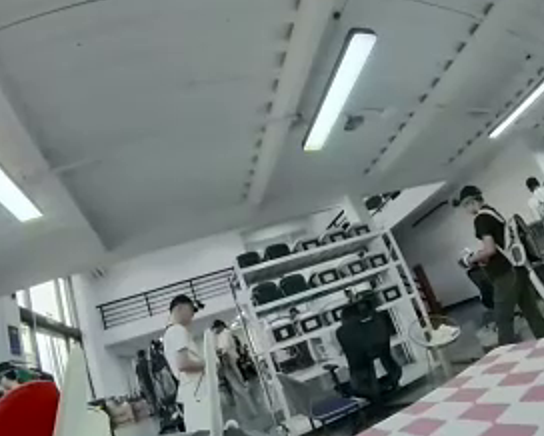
**Could you estimate how far point 207,121 is from the camera? Round it.**
261 centimetres

**From where this photo was taken, how far away is point 439,47? Round it.**
280 centimetres

**I want to know how far point 187,215 is from the camera. Round it.**
383 centimetres

**Compared with point 409,73, is point 329,167 closer to the camera? Return a boolean.**
False

**Which one is less deep in the scene, point 433,55 or point 363,273?**
Point 433,55

**How far is point 409,73 located from point 363,273? Round it.**
225 centimetres

